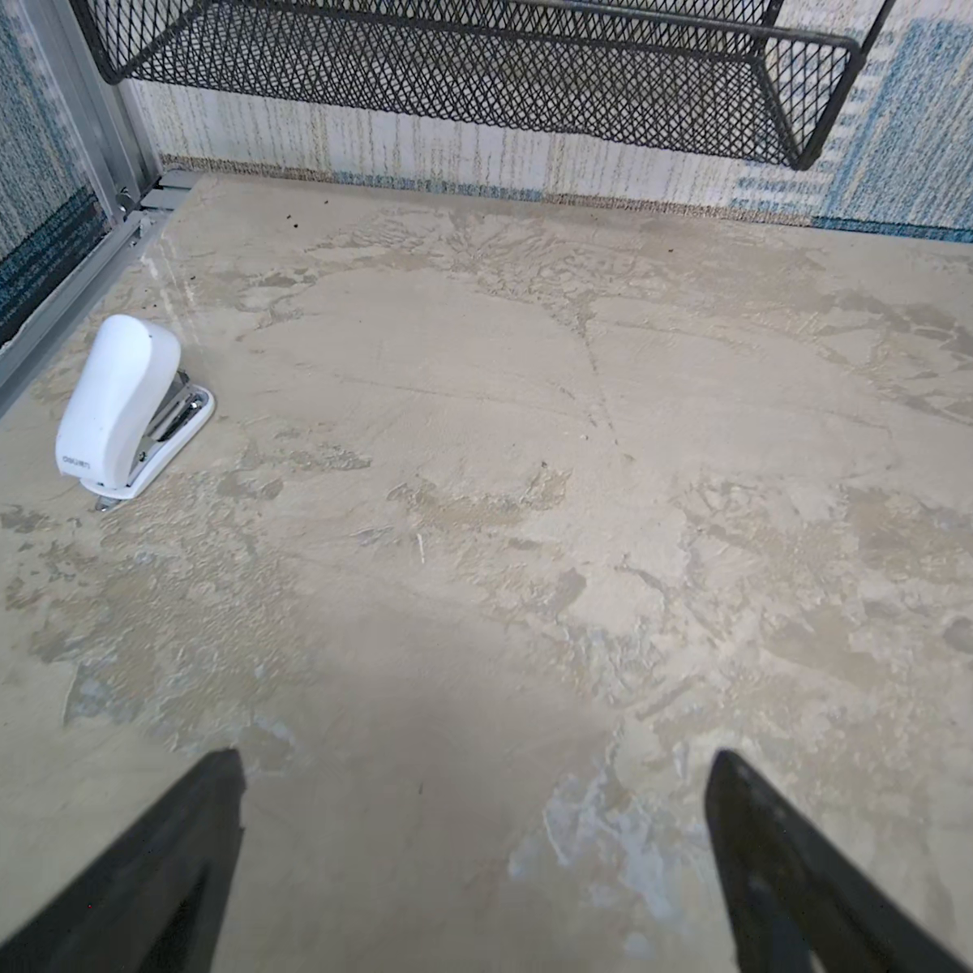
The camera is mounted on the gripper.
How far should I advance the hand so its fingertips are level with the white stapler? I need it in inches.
approximately 4.7 inches
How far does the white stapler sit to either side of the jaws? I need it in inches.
5.0 inches left
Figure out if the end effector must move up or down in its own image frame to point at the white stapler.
up
